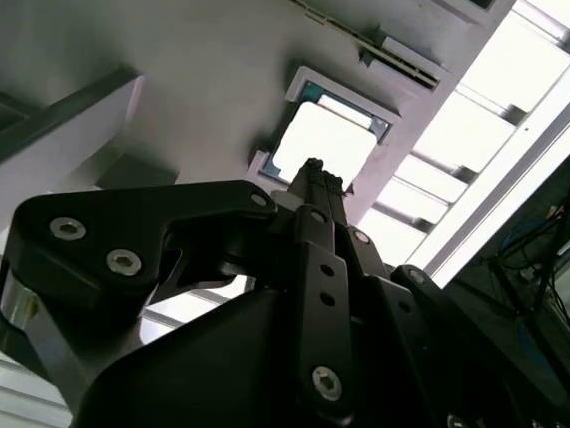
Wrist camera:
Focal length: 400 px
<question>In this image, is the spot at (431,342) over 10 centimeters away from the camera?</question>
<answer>Nope</answer>
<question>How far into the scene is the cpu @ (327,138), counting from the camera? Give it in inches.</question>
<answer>7.8 inches</answer>
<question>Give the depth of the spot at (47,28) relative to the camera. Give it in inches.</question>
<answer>7.5 inches</answer>
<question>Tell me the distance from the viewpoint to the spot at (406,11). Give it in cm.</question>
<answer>17.9 centimeters</answer>
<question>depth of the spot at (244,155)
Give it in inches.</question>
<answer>8.7 inches</answer>
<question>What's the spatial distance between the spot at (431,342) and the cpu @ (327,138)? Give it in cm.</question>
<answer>13.1 centimeters</answer>
